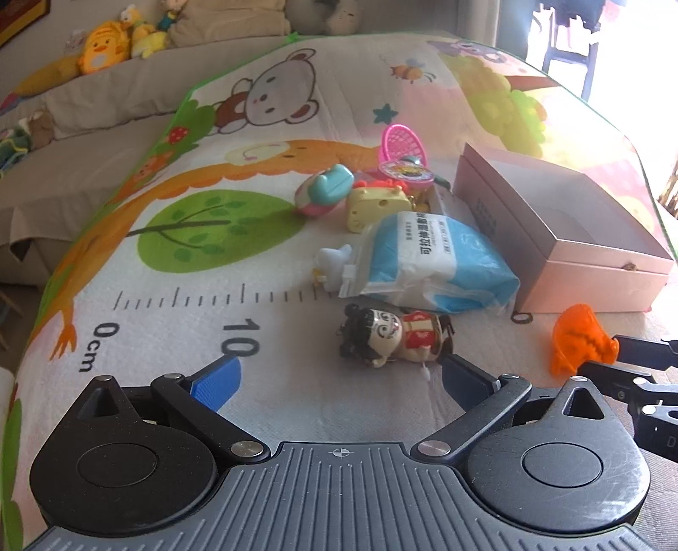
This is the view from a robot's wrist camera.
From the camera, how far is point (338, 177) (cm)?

24.9

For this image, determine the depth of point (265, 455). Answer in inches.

2.4

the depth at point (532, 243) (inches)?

7.7

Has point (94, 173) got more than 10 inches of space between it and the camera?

Yes

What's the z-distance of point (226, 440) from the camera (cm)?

6.3

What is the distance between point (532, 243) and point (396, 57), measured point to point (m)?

0.515

